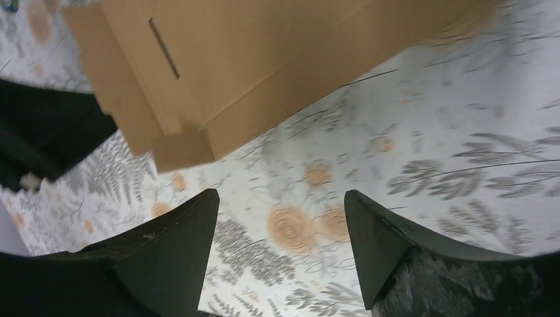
Report the distance the box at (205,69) lies ahead of the fingertips along the gripper's heading. 9.4cm.
My fingers vs the box: how far apart, left to right? About 5.3cm to the left.
